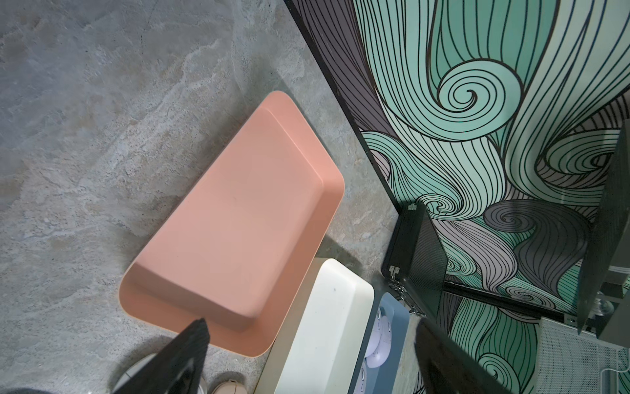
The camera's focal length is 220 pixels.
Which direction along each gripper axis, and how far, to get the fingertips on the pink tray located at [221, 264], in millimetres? The gripper should go 110 millimetres left, 101 millimetres down and 148 millimetres forward.
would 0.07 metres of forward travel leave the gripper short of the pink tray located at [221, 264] yep
